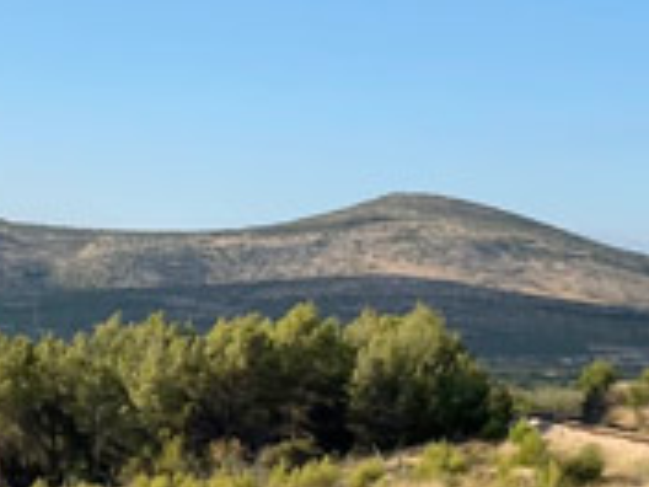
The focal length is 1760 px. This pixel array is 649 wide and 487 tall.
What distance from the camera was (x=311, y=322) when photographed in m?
62.5

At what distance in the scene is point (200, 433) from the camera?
57.4m

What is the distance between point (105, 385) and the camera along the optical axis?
2089 inches

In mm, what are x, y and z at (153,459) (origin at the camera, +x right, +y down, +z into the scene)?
(-5026, 6352, 51657)

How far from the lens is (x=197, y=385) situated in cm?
5706

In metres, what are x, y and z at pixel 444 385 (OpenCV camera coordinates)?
(4.37, 5.16, 63.55)

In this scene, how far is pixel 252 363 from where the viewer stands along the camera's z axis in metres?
58.4

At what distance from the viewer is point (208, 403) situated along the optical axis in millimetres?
57657

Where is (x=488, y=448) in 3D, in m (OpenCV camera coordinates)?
(5.14, 6.40, 54.62)

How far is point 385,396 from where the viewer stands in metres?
61.8

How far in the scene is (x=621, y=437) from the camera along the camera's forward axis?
58.4m

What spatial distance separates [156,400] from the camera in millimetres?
54825
